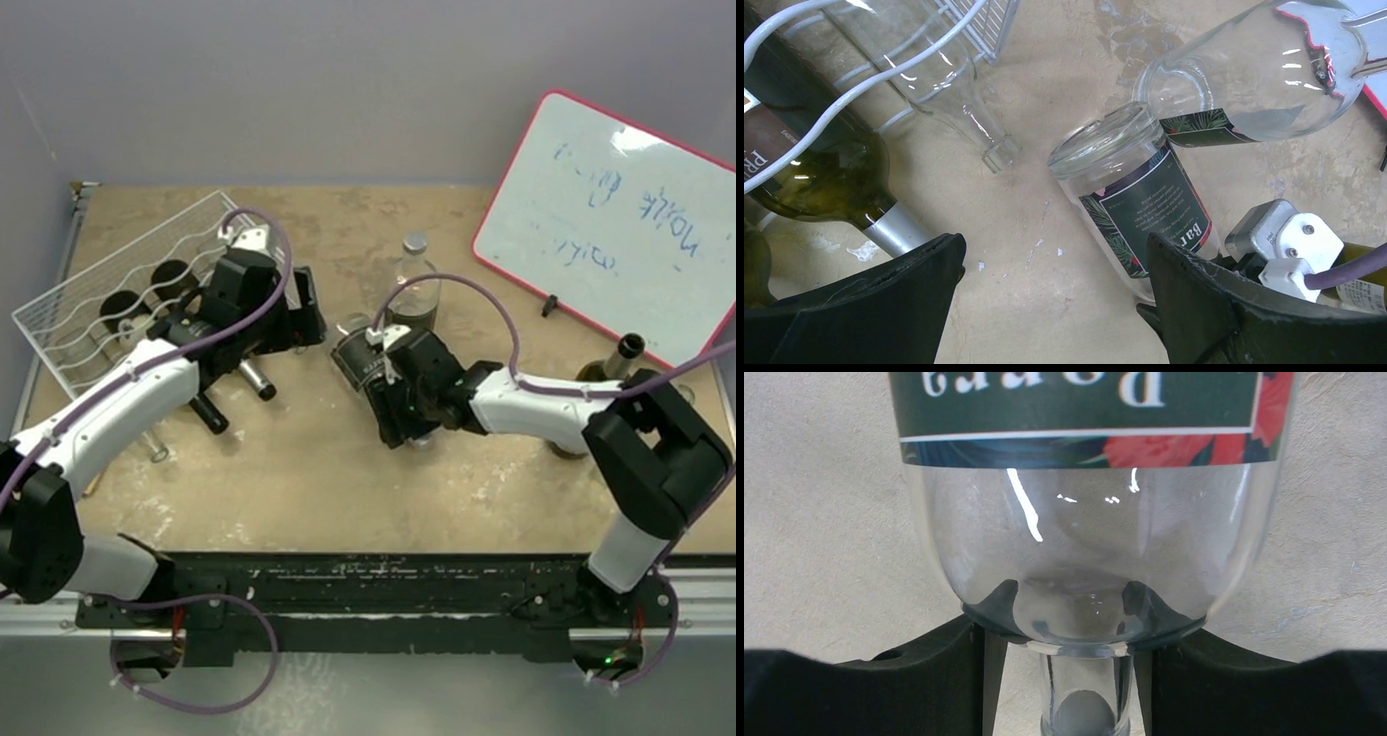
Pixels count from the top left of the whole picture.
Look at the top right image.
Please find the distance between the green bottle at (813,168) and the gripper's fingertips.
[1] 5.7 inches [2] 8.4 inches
[1] 5.7 inches
